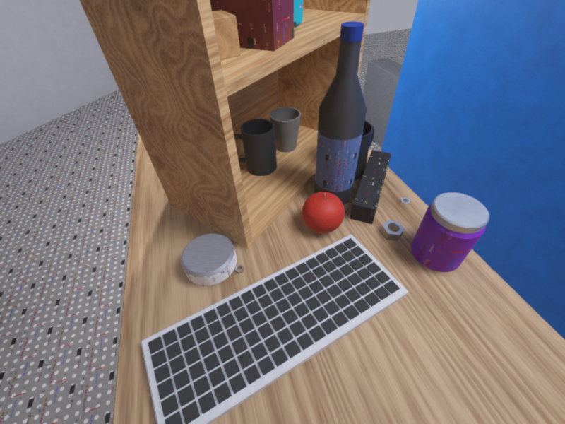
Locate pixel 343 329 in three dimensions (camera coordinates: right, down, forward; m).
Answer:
(0.081, 0.157, 0.371)

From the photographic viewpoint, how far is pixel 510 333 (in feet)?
1.224

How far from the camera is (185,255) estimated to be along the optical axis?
0.442 meters

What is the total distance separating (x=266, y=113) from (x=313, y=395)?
62.5 cm

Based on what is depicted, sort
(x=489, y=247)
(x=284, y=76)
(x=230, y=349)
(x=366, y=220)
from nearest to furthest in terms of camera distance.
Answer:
(x=230, y=349), (x=366, y=220), (x=284, y=76), (x=489, y=247)

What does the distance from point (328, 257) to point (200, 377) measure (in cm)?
24.5

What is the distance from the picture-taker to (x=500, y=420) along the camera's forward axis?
30.9cm

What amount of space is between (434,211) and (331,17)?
39.4cm

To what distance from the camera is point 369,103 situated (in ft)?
7.810

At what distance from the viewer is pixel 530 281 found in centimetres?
73.1

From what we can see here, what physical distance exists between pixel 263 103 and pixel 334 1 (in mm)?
258

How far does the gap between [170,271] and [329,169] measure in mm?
323

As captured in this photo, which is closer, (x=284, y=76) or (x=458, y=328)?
(x=458, y=328)

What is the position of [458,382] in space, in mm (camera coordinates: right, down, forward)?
(212, 205, 336)

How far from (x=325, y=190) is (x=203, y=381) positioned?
1.185 ft

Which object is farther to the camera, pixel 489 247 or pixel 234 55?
pixel 489 247

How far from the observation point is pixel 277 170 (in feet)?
2.045

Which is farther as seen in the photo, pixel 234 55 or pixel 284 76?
pixel 284 76

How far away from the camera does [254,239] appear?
499 millimetres

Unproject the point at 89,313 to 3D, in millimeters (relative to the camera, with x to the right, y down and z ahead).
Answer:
(-978, 513, 1411)

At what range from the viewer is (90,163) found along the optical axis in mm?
2366

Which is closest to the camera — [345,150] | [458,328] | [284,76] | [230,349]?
[230,349]

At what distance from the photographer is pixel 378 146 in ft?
7.817
